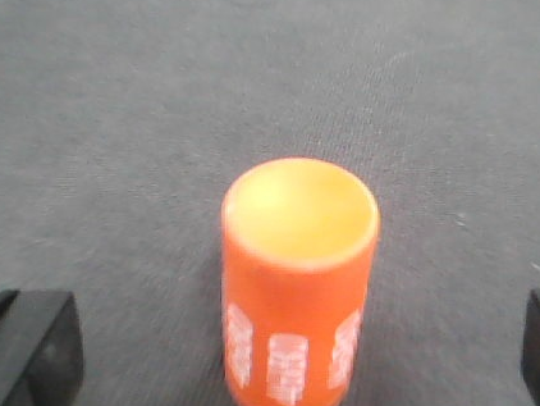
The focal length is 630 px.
Quick one: the spot at (311, 364) or the spot at (9, 343), which is farther out from the camera?
Answer: the spot at (311, 364)
For this image, determine the depth of the spot at (479, 264).
Answer: about 0.265 metres
Could you estimate how far the spot at (512, 260) is from the camera?
Answer: about 0.268 metres
